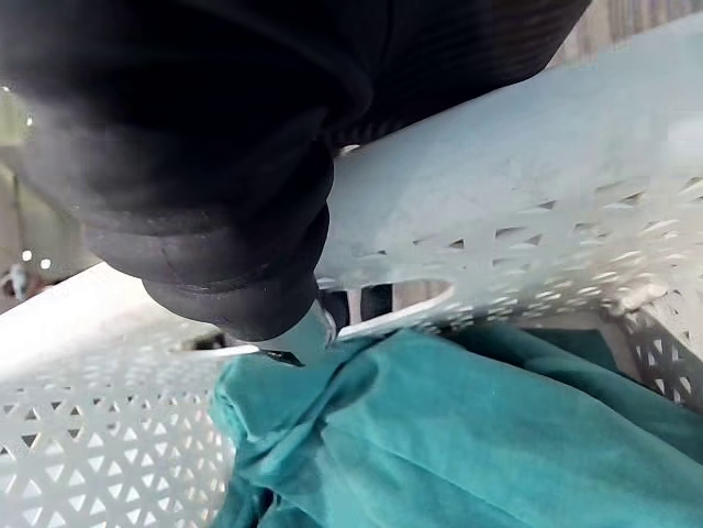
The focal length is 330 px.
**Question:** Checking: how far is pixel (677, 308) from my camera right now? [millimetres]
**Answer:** 173 millimetres.

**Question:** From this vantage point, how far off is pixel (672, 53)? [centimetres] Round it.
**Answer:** 6 centimetres.

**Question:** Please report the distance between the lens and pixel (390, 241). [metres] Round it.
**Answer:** 0.08 metres.

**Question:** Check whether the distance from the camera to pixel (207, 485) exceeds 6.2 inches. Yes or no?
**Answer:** Yes.

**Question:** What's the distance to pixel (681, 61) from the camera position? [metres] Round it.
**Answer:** 0.06 metres.

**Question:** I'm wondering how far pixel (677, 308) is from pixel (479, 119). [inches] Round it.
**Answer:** 7 inches.

